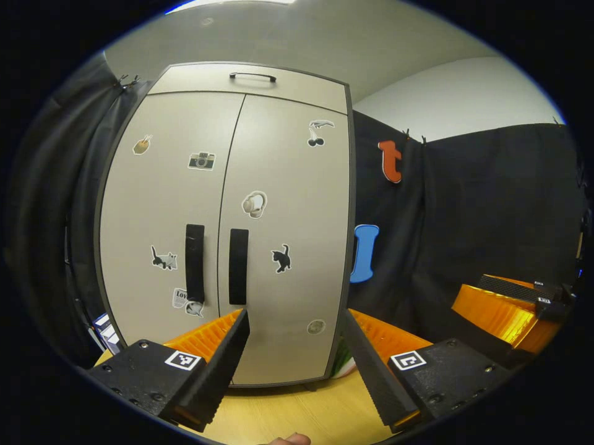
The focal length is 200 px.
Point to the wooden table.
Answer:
(298, 414)

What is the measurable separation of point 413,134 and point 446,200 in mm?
795

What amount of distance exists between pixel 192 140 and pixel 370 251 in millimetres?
924

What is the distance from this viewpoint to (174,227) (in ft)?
1.01

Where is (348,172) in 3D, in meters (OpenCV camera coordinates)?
(0.116, -0.130, 0.429)

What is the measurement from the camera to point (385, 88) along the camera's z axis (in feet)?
5.04

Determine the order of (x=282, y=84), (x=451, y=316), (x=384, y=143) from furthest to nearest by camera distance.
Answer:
(x=384, y=143), (x=451, y=316), (x=282, y=84)

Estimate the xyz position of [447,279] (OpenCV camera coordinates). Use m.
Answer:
(0.802, 0.338, 0.794)

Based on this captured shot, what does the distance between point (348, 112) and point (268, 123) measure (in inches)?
8.83

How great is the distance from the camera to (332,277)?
0.41 m

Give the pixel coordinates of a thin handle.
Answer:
[252, 75]

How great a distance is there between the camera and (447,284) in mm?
779

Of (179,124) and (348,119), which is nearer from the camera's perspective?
(179,124)

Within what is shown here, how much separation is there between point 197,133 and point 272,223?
0.26 m

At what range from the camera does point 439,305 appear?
77.3cm

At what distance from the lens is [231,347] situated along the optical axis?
0.324 ft

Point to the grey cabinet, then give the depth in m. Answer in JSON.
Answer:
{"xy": [223, 216], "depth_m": 0.340}

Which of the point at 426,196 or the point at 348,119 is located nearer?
the point at 348,119

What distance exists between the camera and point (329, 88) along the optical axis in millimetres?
422

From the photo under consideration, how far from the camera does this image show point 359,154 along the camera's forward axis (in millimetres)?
881
